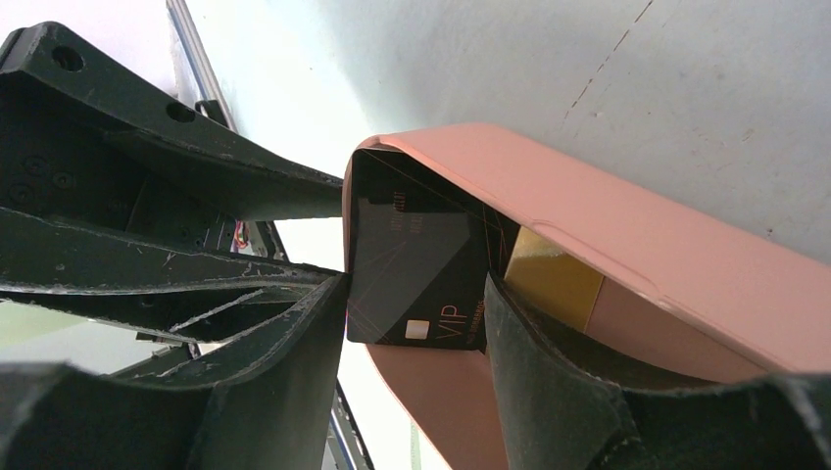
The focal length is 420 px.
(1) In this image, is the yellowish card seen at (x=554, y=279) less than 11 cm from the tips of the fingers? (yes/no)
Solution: Yes.
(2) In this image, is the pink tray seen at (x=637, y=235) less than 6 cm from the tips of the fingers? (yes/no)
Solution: No.
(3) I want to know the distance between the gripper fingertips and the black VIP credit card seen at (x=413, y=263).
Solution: 0.3 in.
